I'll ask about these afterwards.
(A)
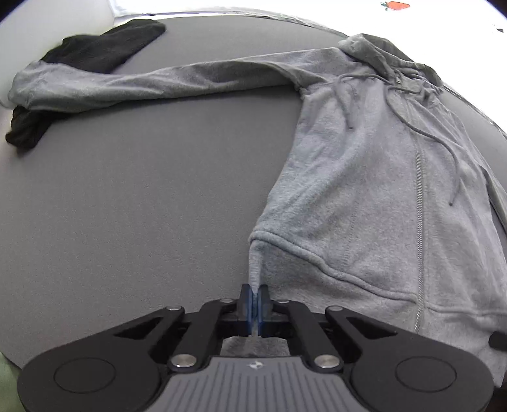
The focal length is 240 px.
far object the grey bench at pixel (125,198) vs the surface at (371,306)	grey bench at pixel (125,198)
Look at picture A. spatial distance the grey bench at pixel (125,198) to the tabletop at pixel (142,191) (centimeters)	1.8
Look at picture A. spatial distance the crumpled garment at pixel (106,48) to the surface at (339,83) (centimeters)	43.7
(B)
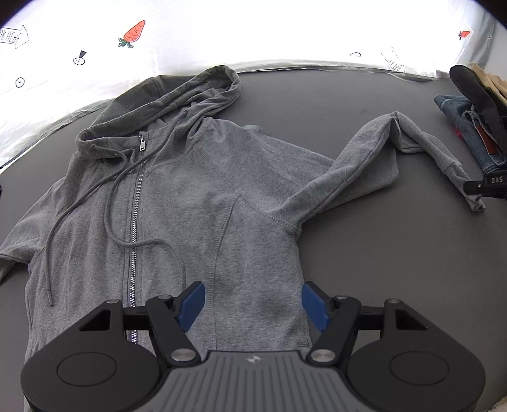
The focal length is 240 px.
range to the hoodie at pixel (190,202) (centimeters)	24.8
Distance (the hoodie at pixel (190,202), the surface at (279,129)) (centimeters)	17.3
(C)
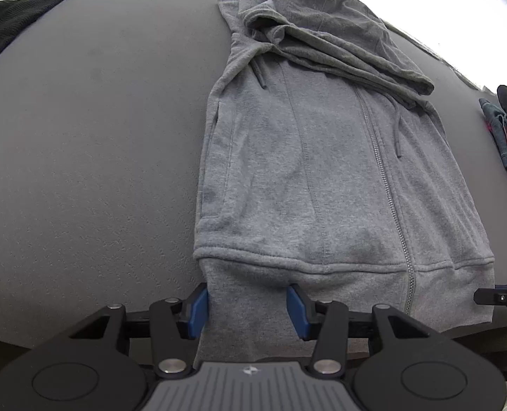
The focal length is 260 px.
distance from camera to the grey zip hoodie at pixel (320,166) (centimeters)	22.3
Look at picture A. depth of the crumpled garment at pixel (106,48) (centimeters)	33.4
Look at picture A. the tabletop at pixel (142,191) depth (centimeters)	21.5
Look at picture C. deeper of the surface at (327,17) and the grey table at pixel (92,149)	surface at (327,17)
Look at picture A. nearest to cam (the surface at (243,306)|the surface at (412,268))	surface at (243,306)
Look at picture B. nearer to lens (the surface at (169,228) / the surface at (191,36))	surface at (169,228)
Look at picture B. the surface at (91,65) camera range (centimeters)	32.1
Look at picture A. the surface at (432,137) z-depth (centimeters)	29.9
